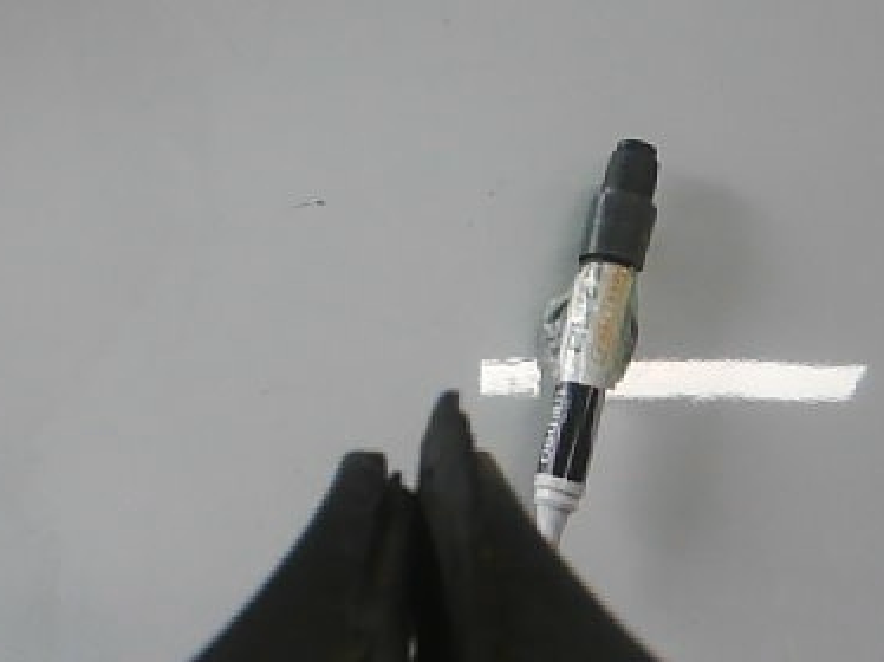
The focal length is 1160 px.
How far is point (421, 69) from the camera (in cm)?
38.6
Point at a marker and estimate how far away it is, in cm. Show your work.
Pixel: (601, 299)
Opposite edges: (564, 525), (632, 141)
Apparent size = √((632 - 564)² + (525 - 141)²) = 390 px
Physical size ≈ 11.9 cm
Depth = focal length · physical size / apparent size = 1160 · 11.9 / 390 = 35.4 cm
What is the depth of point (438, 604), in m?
0.104
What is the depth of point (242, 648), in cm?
8.1
